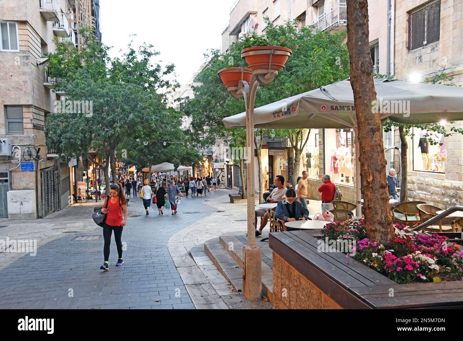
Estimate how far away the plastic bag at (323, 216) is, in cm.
721.1
